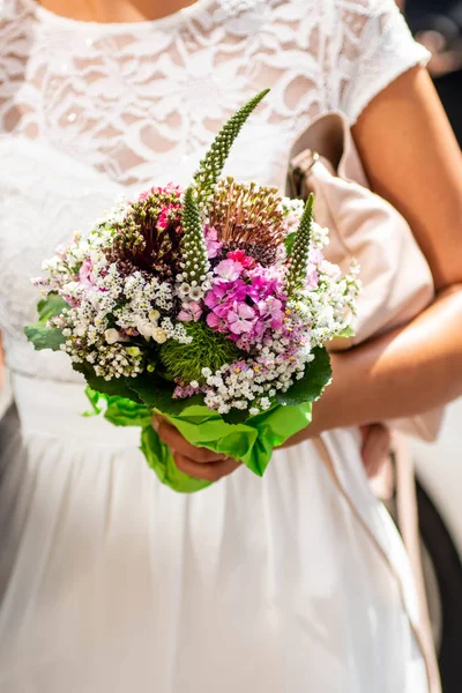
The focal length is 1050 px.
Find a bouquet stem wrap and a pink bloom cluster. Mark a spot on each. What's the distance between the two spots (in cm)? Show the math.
Bouquet stem wrap: pixel (224, 440), depth ≈ 89.4 cm
Pink bloom cluster: pixel (245, 299), depth ≈ 76.2 cm
Offset across the image ≈ 11.5 cm
Depth offset = 89.4 - 76.2 = 13.2 cm
Straight-line distance = √(offset across the image² + depth offset²) = √(11.5² + 13.2²) = 17.5 cm
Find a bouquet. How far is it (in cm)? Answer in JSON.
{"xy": [199, 313], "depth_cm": 76.1}
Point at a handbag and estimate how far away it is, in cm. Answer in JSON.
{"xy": [363, 241], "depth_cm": 100.9}
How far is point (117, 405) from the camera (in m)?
1.009
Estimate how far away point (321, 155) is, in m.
1.027
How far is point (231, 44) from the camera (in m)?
1.076
